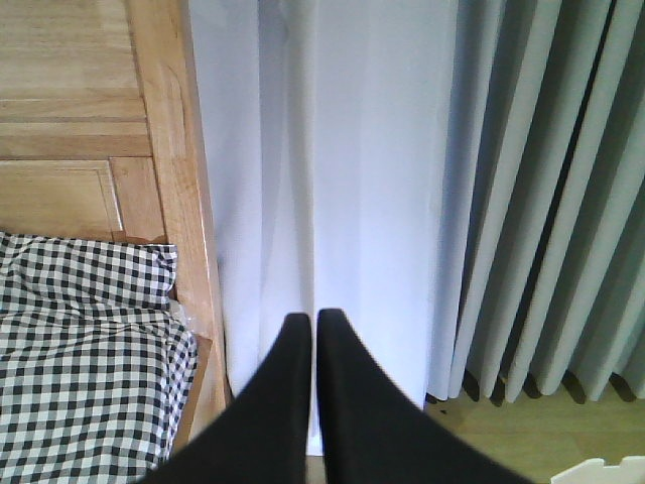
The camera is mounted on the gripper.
depth diff the surface at column 278, row 308 - the surface at column 287, row 345: 34 in
camera depth of the surface at column 618, row 58: 33 in
which farther the surface at column 386, row 336 vs the surface at column 383, row 132: the surface at column 386, row 336
the surface at column 628, row 237–the surface at column 278, row 308 distance: 31 in
the surface at column 628, row 237/the surface at column 215, row 125 farther from lens: the surface at column 628, row 237
Euclidean the surface at column 618, row 58–the surface at column 386, row 336: 25 in
